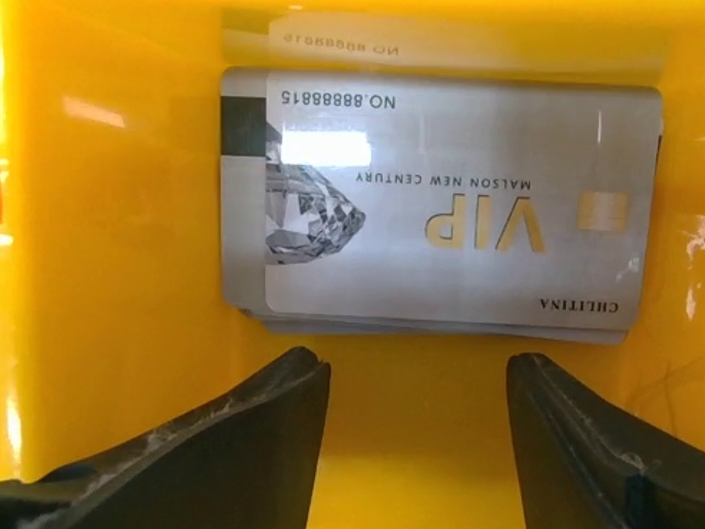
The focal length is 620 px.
Pixel (x=17, y=154) sits 89 mm from the camera.
The image puts pixel (x=333, y=63) at a depth of 129 mm.
Measured from the camera, the cards seen at (x=439, y=268) are 142 mm away.
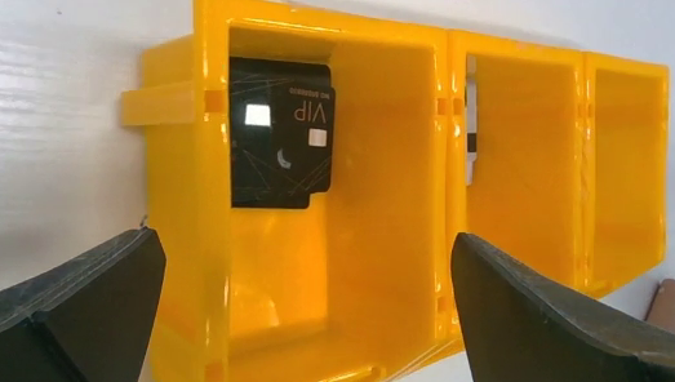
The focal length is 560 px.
The black card seen at (x=282, y=132) sits 271 mm from the camera.
The image puts the tray seen at (x=400, y=251) at a depth of 268 mm.
Measured from the camera, pixel (x=16, y=365) is 80 mm away.
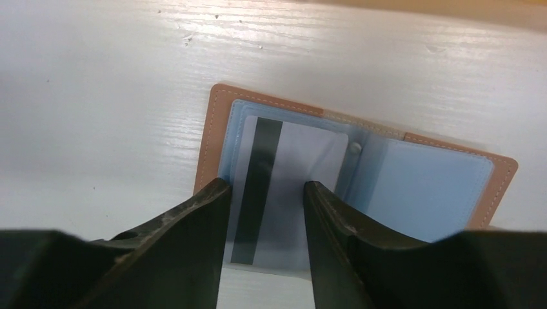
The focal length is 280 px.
The card holder seen at (x=446, y=187) sits 152 mm from the camera.
The image puts pixel (x=184, y=219) at a depth of 89 mm.
Measured from the camera, pixel (x=180, y=266) is 72 mm away.
